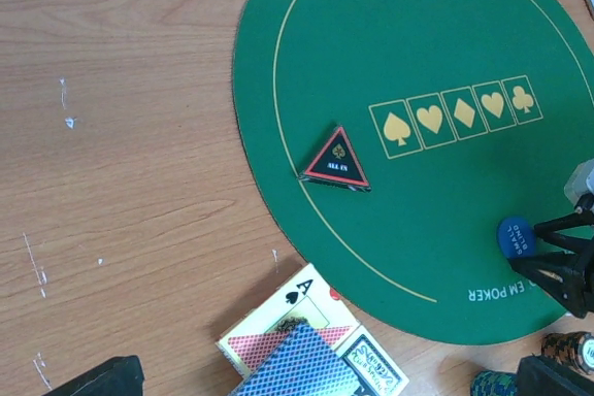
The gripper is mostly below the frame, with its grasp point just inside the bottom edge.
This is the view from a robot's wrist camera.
Q1. tool tip to the blue disc, distance please
A rough figure will do.
A1. Estimated at 38cm.

Q2. Project the fingertip-to-red-edged triangle marker vector onto the approach axis: how long is it? A rough figure will do.
A2. 27cm in the pointing direction.

